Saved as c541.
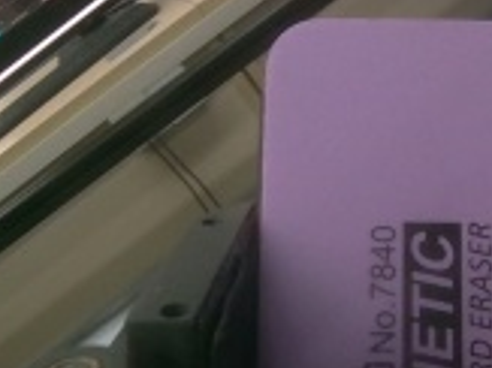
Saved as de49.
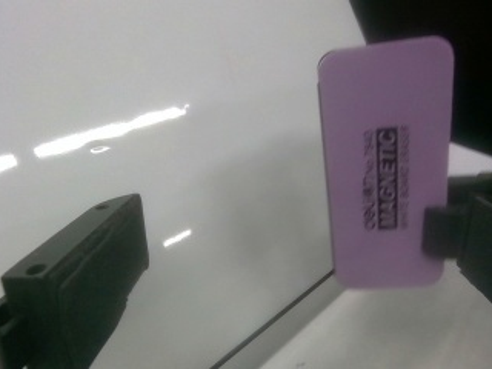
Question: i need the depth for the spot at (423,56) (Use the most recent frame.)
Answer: 12.0 cm.

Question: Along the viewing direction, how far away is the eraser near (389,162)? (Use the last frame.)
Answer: 13.1 cm.

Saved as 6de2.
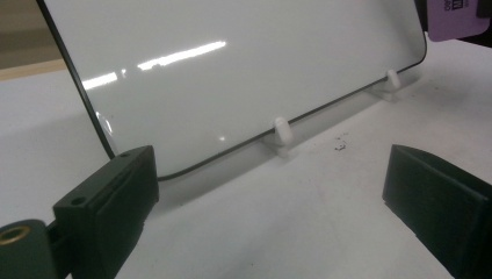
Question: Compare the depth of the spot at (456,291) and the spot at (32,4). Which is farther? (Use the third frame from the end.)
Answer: The spot at (32,4).

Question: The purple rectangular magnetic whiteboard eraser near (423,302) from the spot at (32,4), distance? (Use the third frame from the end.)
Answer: 167.8 cm.

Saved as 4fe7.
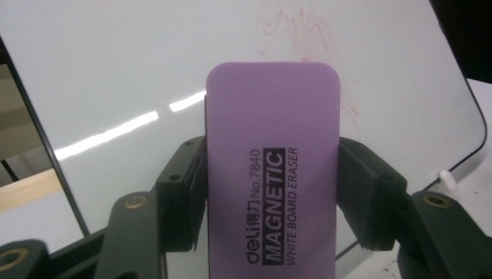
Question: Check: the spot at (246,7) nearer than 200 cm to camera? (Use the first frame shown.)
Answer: Yes.

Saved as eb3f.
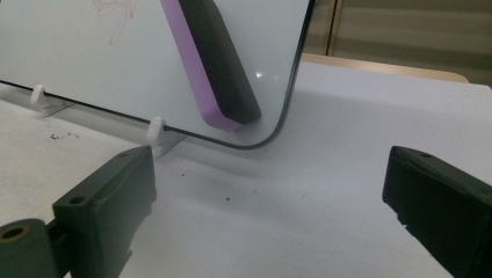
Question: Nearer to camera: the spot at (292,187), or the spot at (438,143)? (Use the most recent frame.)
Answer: The spot at (292,187).

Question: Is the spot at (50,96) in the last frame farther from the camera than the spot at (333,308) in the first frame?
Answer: Yes.

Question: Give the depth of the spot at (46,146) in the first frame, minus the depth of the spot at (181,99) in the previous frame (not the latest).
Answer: 111.4 cm.

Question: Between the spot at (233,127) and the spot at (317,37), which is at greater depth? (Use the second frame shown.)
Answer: The spot at (317,37).

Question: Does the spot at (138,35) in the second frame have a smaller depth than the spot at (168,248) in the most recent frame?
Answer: No.

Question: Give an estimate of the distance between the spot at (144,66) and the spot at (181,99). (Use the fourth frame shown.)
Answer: 3.4 cm.

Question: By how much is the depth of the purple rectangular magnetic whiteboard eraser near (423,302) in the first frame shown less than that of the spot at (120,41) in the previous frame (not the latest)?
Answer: 8.2 cm.

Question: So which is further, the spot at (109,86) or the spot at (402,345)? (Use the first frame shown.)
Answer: The spot at (109,86).

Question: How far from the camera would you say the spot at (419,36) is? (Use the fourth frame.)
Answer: 27.3 cm.

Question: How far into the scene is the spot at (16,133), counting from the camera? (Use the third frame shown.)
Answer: 22.7 cm.

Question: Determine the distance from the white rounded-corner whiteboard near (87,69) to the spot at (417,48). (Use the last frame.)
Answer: 153.7 cm.

